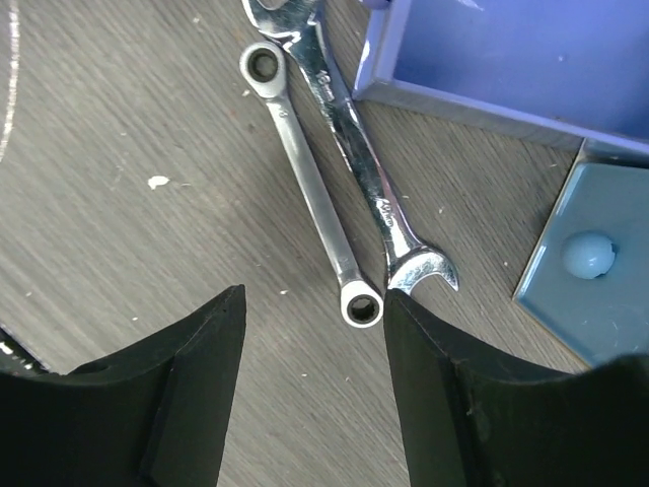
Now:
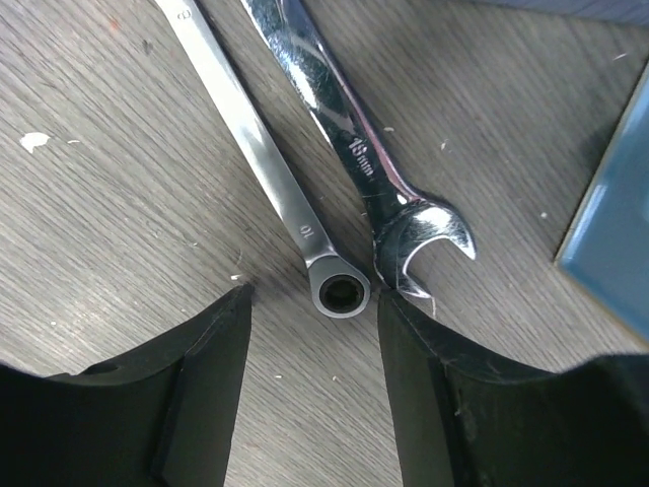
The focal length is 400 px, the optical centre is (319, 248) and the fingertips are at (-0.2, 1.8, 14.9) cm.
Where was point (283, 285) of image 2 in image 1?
[318, 301]
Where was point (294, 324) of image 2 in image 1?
[322, 332]
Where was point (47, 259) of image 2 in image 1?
[143, 267]
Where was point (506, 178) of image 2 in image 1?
[481, 235]
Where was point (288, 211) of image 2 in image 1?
[332, 247]
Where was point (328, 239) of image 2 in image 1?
[357, 269]
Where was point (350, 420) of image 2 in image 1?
[355, 416]
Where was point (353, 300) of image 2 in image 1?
[370, 315]
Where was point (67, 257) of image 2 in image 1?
[159, 267]
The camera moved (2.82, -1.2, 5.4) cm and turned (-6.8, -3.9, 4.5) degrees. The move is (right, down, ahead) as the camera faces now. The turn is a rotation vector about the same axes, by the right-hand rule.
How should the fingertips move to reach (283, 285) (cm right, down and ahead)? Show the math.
In image 1: (318, 301)
Lens distortion: small
With the camera's turn undone = (318, 301) rotated by (6.8, 3.9, -4.5) degrees = (347, 252)
Disparity in x = 347 − 283 = 64 px
Pixels from centre = 347 − 319 = 28 px
Depth = (focal length × move right − pixels from centre × move ahead) / disparity = (400 × 2.82 − 28 × 5.4) / 64 = (1128 − 151.2) / 64 = 976.8 / 64 = 15.3 cm
Right of the camera = (x − centre x) × depth / focal length = (283 − 319) × 15.3 / 400 = -1.4 cm
Down from the camera = (y − centre y) × depth / focal length = (285 − 248) × 15.3 / 400 = 1.4 cm
From the fingertips = (right, down, depth) − fingertips = (-1.4, 1.4, 15.3) − (-0.2, 1.8, 14.9) = (-1.2, -0.4, 0.4) cm
If I closed now, would that point be between the fingertips? maybe
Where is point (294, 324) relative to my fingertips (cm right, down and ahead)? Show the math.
In image 1: (322, 332)
Lens distortion: small
With the camera's turn undone = (322, 332) rotated by (6.8, 3.9, -4.5) degrees = (354, 282)
Disparity in x = 354 − 294 = 60 px
Pixels from centre = 354 − 319 = 35 px
Depth = (focal length × move right − pixels from centre × move ahead) / disparity = (400 × 2.82 − 35 × 5.4) / 60 = (1128 − 189) / 60 = 939 / 60 = 15.7 cm
Right of the camera = (x − centre x) × depth / focal length = (294 − 319) × 15.7 / 400 = -1.0 cm
Down from the camera = (y − centre y) × depth / focal length = (324 − 248) × 15.7 / 400 = 3.0 cm
From the fingertips = (right, down, depth) − fingertips = (-1.0, 3.0, 15.7) − (-0.2, 1.8, 14.9) = (-0.8, 1.2, 0.8) cm
If I closed now, would that point be between the fingertips? maybe
